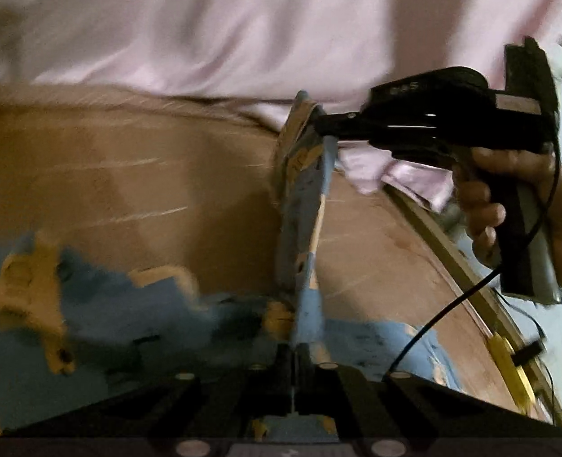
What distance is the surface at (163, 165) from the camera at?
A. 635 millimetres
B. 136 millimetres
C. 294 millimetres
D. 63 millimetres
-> C
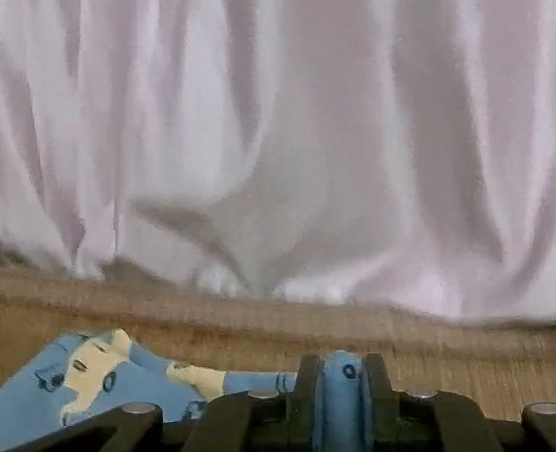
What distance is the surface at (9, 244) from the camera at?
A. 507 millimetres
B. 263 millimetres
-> A
